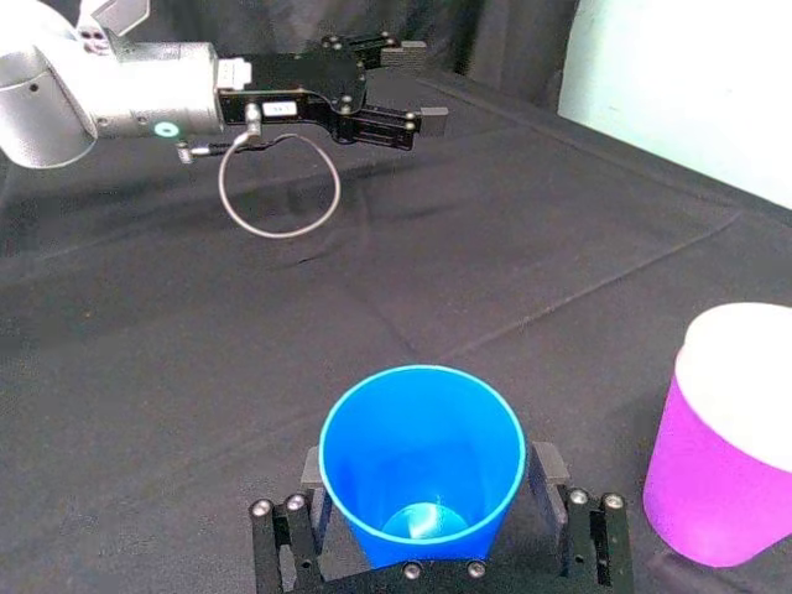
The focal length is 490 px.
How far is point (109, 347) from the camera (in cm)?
31.3
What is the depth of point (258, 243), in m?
0.399
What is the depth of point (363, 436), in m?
0.175
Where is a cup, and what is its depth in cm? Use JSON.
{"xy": [422, 444], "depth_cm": 18.6}
